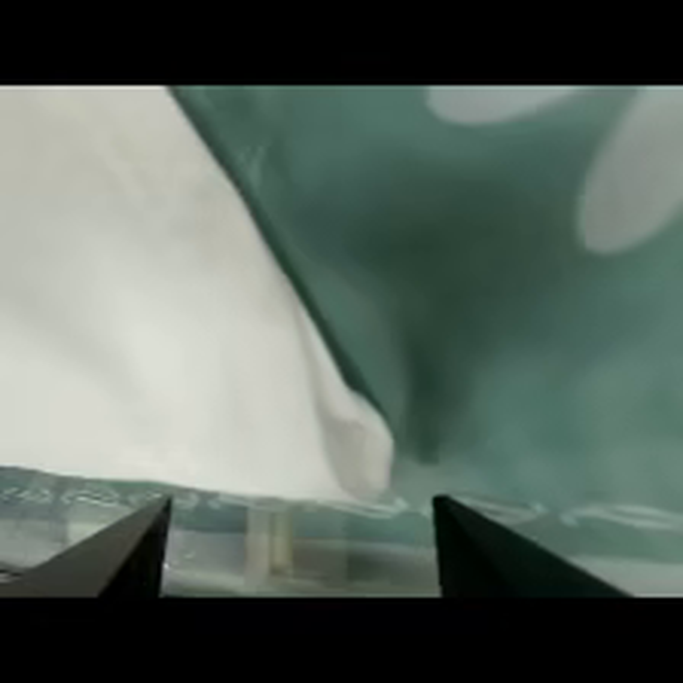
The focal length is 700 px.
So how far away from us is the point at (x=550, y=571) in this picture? 14.3 cm
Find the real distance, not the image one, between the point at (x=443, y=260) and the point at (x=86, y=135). 7.7 cm
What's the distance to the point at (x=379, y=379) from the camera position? 18.0 cm
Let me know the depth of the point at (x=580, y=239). 13.2 cm
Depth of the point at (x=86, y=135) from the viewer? 14.1 cm
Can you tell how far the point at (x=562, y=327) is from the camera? 14.9 cm
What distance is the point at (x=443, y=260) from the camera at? 14.5 cm
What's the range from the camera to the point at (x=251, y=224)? 14.7 cm
